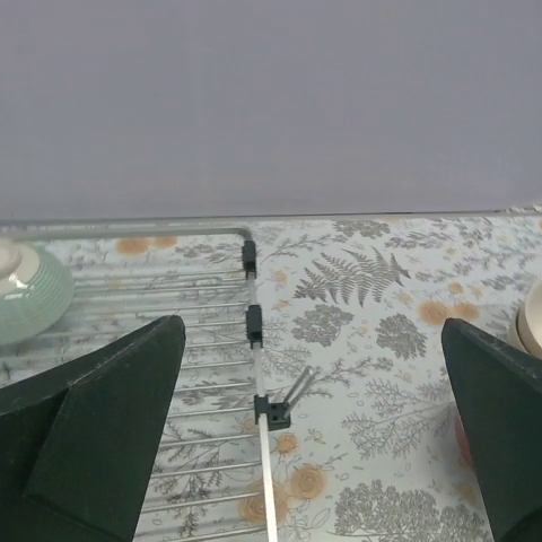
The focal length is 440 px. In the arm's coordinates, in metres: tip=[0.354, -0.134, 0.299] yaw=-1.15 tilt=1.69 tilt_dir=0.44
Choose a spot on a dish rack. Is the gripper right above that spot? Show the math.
Dish rack: at (210, 491)
Spot straight below the gripper: (273, 528)
Gap right in the picture ≈ -0.052 m
Gap up in the picture ≈ 0.046 m
Picture right, in the arm's axes = (cos(yaw), sin(yaw)) = (cos(-1.15), sin(-1.15)) = (0.408, -0.913)
Picture up, in the arm's axes = (-sin(yaw), cos(yaw)) = (0.913, 0.408)
Move = gap right × picture right + gap up × picture up = -0.052 × (0.408, -0.913) + 0.046 × (0.913, 0.408) = (0.021, 0.066) m
New position = tip + move = (0.354, -0.134) + (0.021, 0.066) = (0.375, -0.068) m
Distance to move = √(0.021² + 0.066²) = 0.069 m
Lined up (within 0.02 m)? 0.069 ≥ 0.02, so no
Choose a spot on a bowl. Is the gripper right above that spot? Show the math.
Bowl: at (17, 287)
Spot straight below the gripper: (273, 528)
Gap right in the picture ≈ -0.240 m
Gap up in the picture ≈ 0.175 m
Picture right, in the arm's axes = (cos(yaw), sin(yaw)) = (cos(-1.15), sin(-1.15)) = (0.408, -0.913)
Picture up, in the arm's axes = (-sin(yaw), cos(yaw)) = (0.913, 0.408)
Move = gap right × picture right + gap up × picture up = -0.240 × (0.408, -0.913) + 0.175 × (0.913, 0.408) = (0.062, 0.291) m
New position = tip + move = (0.354, -0.134) + (0.062, 0.291) = (0.416, 0.157) m
Distance to move = √(0.062² + 0.291²) = 0.298 m
Lined up (within 0.02 m)? 0.298 ≥ 0.02, so no
